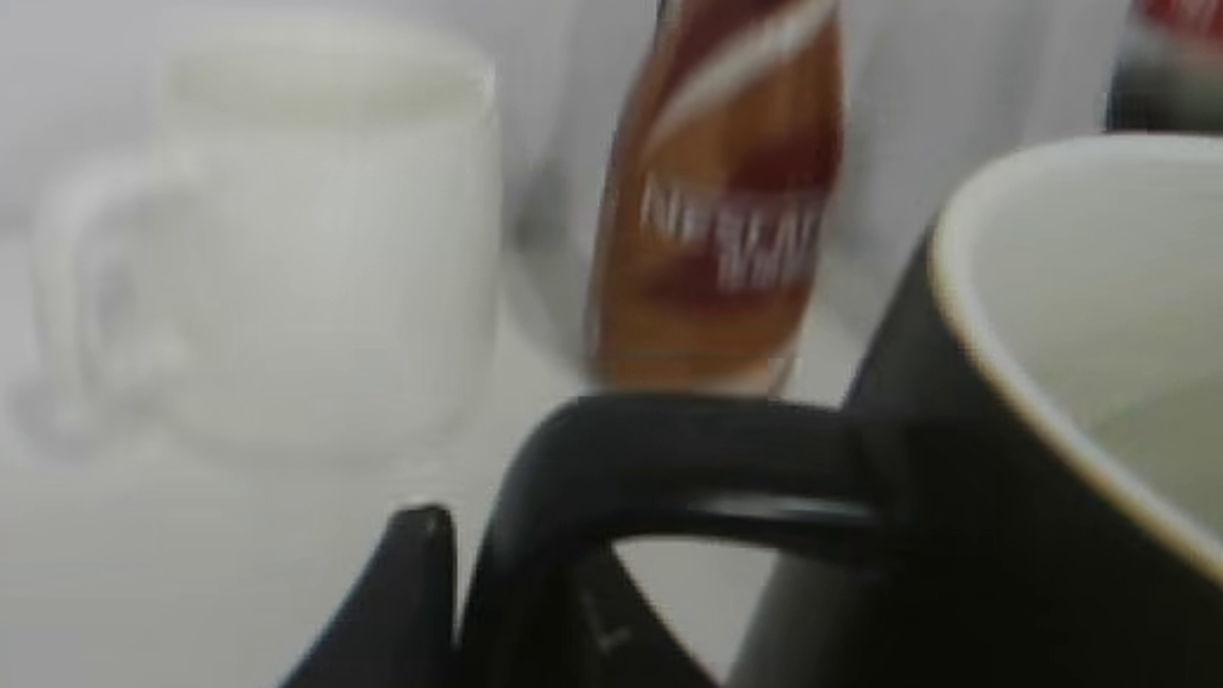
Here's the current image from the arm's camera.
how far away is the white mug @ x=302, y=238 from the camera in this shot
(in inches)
About 9.5 in
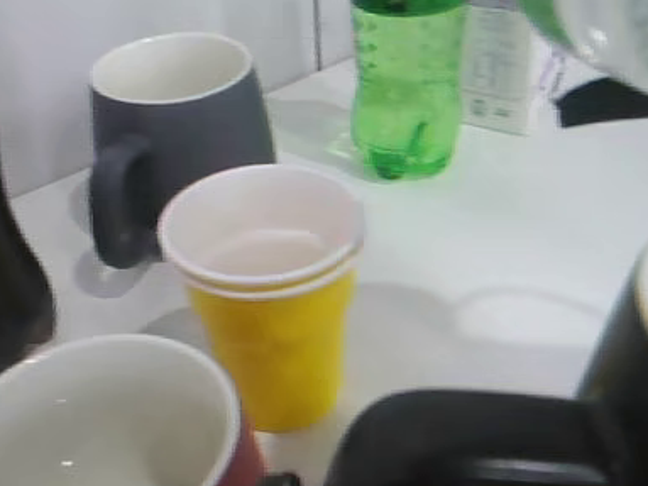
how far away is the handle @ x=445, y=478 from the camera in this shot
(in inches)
About 3.5 in
